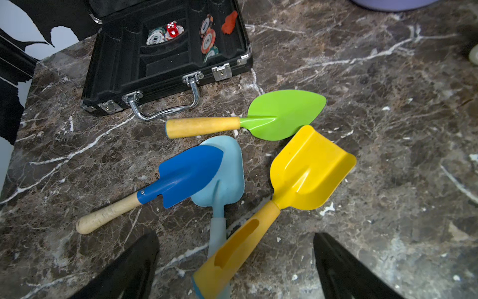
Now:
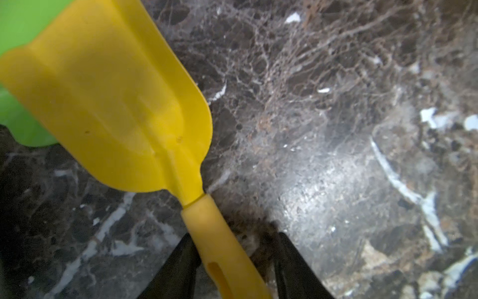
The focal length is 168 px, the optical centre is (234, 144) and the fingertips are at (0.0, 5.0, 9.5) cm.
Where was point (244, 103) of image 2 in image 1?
[362, 138]
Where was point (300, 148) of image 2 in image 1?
[396, 162]
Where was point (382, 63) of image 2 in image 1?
[438, 130]
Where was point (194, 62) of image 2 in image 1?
[337, 119]
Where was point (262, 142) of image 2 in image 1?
[374, 156]
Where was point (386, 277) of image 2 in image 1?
[471, 250]
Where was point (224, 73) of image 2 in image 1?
[352, 125]
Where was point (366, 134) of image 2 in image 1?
[436, 161]
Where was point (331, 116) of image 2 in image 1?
[412, 150]
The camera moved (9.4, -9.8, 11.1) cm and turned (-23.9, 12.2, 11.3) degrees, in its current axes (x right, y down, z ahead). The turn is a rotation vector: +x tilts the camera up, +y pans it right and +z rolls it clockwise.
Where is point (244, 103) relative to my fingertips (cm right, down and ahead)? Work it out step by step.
In image 1: (362, 138)
Lens distortion: small
Without the rotation = (362, 138) rotated by (23.9, -12.2, -11.3) degrees = (315, 45)
Parallax in x = 315 - 244 = 71 px
Pixels from centre = 315 - 234 = 81 px
Depth = (focal length × move right - pixels from centre × move ahead) / parallax = (168 × 9.4 - 81 × 11.1) / 71 = (1579.2 - 899.1) / 71 = 680.1 / 71 = 9.6 cm
Right of the camera ≈ 0.5 cm
Down from the camera ≈ -2.2 cm
From the fingertips = (right, down, depth) - fingertips = (0.5, -2.2, 9.6) - (0.0, 5.0, 9.5) = (0.5, -7.2, 0.1) cm
Between the fingers? no
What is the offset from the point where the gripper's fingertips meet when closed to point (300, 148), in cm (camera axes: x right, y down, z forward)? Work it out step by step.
In image 1: (396, 162)
Lens distortion: small
Without the rotation = (396, 162) rotated by (23.9, -12.2, -11.3) degrees = (341, 66)
Parallax in y = 66 - 148 = -82 px
Pixels from centre = 66 - 144 = -78 px
Depth = (focal length × move down - pixels from centre × move ahead) / parallax = (168 × (-9.8) - (-78) × 11.1) / (-82) = (-1646.4 - (-865.8)) / (-82) = -780.6 / (-82) = 9.5 cm
Right of the camera = (x - centre x) × depth / focal length = (300 - 234) × 9.5 / 168 = 3.7 cm
Down from the camera = (y - centre y) × depth / focal length = (148 - 144) × 9.5 / 168 = 0.2 cm
From the fingertips = (right, down, depth) - fingertips = (3.7, 0.2, 9.5) - (0.0, 5.0, 9.5) = (3.7, -4.8, 0.0) cm
Between the fingers? no
